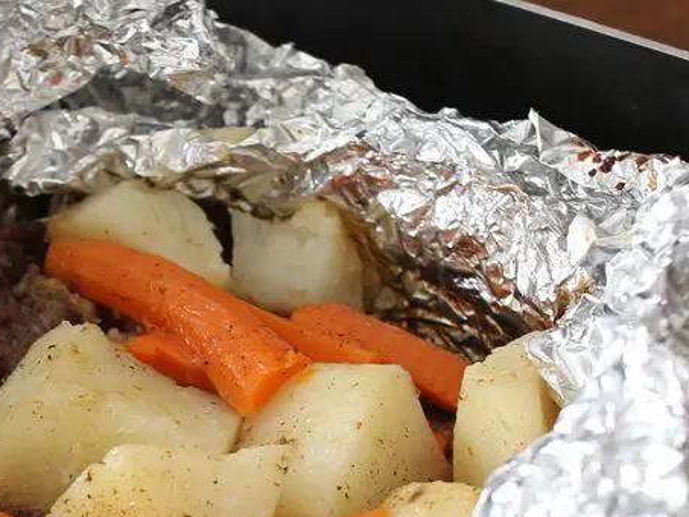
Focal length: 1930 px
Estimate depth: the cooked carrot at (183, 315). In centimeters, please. 46.3 centimeters
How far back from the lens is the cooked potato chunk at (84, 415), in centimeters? 43.5 centimeters
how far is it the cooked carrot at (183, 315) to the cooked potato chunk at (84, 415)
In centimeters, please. 4.3 centimeters
